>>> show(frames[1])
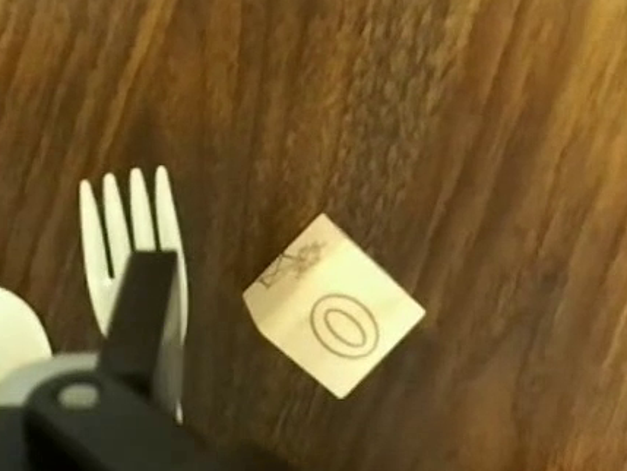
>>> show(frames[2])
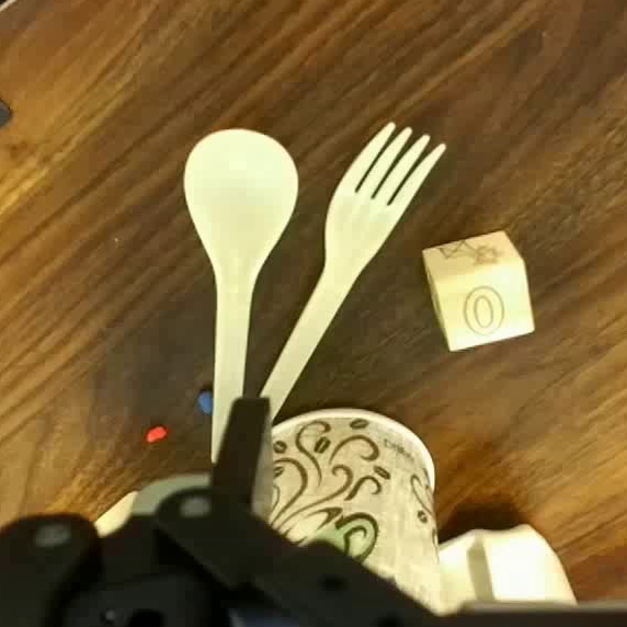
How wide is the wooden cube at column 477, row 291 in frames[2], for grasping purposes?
3.3 cm

